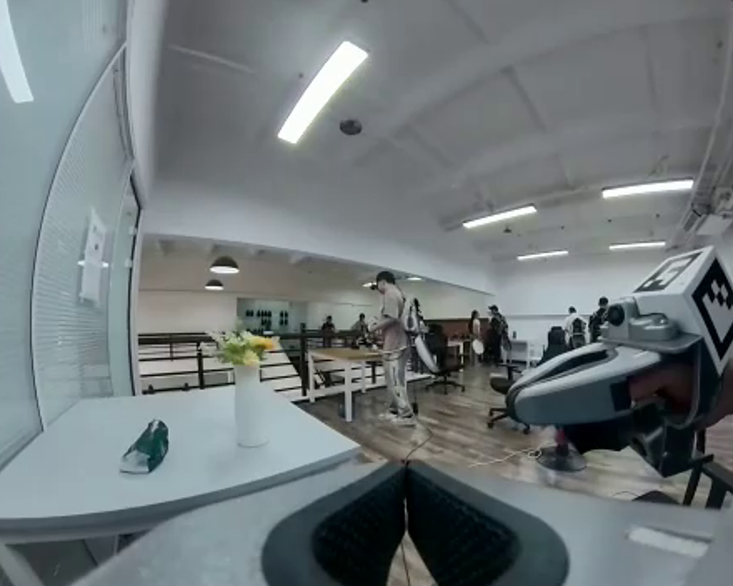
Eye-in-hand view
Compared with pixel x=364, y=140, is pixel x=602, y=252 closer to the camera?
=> No.
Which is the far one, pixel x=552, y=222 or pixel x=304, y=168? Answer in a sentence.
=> Comparing how far pixel x=552, y=222 and pixel x=304, y=168 are from the camera, the farther is pixel x=552, y=222.
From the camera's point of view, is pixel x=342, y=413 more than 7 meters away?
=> No.
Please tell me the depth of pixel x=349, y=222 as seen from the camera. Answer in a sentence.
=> From the viewpoint of this photo, pixel x=349, y=222 is 4.14 meters away.
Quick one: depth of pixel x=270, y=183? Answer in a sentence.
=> In this image, the depth of pixel x=270, y=183 is roughly 3.49 meters.
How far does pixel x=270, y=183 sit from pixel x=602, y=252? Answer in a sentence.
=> The vector from pixel x=602, y=252 to pixel x=270, y=183 has a length of 6.76 meters.
